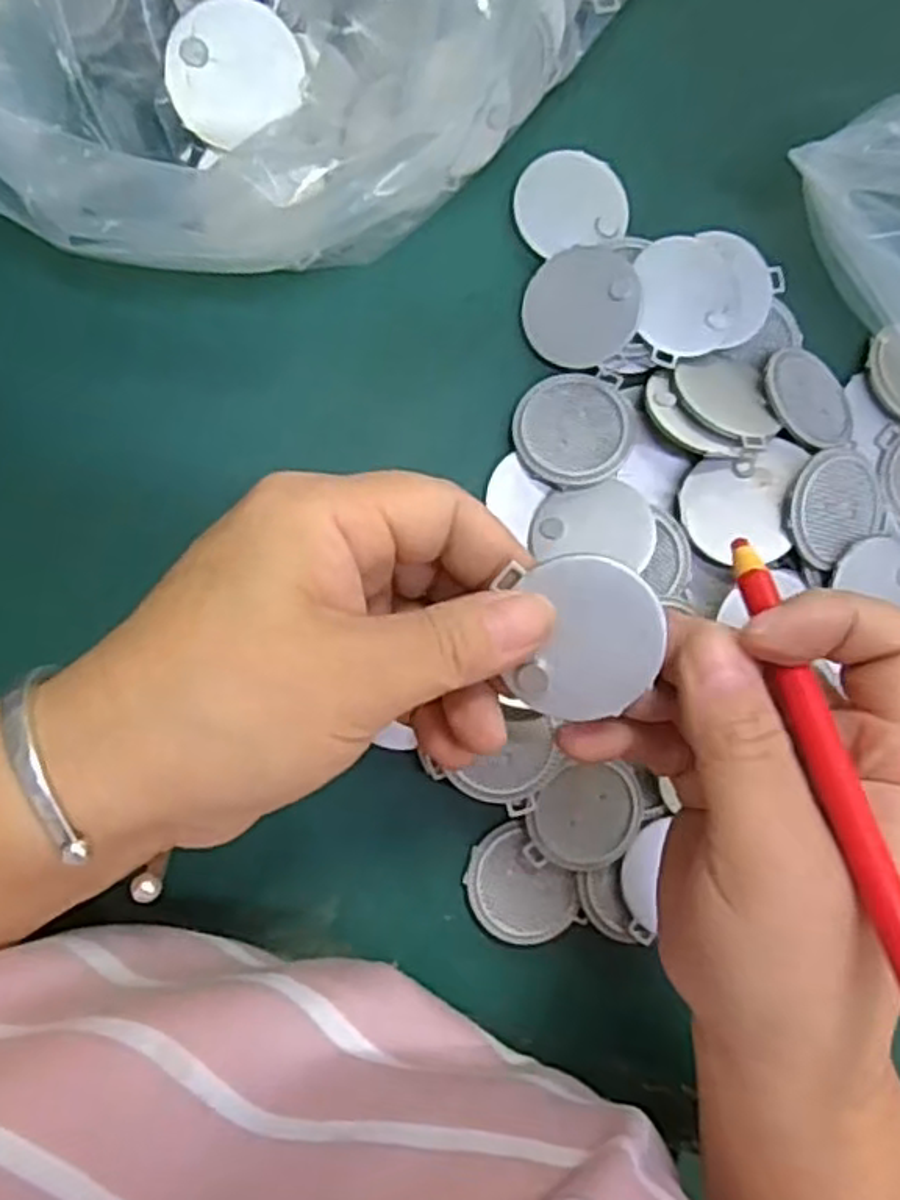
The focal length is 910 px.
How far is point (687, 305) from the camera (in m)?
0.315
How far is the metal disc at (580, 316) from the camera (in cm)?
31.5
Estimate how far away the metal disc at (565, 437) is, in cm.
31.5
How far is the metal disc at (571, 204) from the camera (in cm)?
32.2
